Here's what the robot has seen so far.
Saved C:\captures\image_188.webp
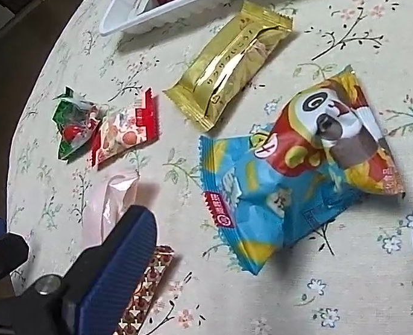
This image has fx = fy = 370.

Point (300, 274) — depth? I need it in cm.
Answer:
15.6 cm
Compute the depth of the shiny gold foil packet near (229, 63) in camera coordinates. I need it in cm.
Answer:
21.2 cm
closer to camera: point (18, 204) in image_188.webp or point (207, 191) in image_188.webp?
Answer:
Point (207, 191) in image_188.webp
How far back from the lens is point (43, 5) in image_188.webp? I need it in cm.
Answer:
250.2 cm
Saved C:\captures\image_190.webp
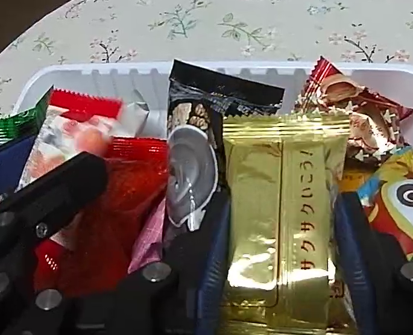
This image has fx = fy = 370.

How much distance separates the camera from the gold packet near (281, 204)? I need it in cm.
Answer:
11.2 cm
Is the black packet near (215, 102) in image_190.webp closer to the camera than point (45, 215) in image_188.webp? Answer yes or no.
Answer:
Yes
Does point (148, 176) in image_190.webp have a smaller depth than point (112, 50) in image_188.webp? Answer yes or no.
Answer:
Yes
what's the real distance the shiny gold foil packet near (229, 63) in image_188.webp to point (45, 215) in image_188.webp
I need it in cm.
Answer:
22.1 cm
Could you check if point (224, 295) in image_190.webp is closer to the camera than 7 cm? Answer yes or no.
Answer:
No
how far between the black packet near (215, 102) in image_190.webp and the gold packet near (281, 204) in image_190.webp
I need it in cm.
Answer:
5.3 cm
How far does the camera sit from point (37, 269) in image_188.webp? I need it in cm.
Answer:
29.4 cm
